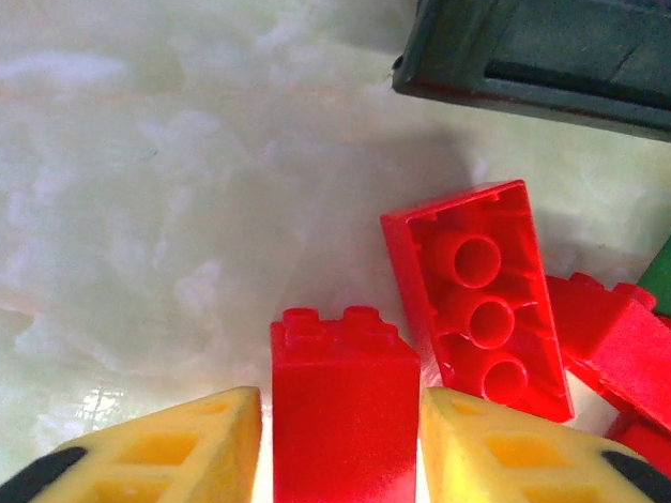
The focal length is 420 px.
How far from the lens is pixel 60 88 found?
0.328 ft

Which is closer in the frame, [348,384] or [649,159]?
[348,384]

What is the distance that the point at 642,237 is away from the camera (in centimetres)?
13.3

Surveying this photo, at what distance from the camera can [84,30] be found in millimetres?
100

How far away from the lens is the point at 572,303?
11.1 cm

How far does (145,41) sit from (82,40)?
1.4 centimetres

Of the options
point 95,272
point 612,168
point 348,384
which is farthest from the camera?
point 612,168

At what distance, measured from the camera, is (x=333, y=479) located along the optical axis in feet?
0.280

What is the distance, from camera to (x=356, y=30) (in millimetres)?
110

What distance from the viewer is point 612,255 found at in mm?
132

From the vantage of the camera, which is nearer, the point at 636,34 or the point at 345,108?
the point at 636,34

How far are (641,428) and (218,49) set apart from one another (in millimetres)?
166

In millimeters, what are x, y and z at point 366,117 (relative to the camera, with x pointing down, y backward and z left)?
(-36, -113, -8)

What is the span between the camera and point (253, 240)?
112 mm

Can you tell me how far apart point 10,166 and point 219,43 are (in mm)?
59

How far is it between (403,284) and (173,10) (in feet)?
0.297

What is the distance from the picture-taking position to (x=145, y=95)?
4.07 inches

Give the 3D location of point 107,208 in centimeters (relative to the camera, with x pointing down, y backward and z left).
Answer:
(-1.1, -10.5, 5.7)

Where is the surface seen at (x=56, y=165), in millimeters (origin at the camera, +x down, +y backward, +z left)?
(-21, -102, 68)

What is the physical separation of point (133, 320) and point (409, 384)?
72 millimetres

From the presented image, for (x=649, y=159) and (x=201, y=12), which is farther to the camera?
(x=649, y=159)

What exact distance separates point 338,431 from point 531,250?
0.062 meters

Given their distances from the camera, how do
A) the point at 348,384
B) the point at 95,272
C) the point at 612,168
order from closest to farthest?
the point at 348,384 → the point at 95,272 → the point at 612,168
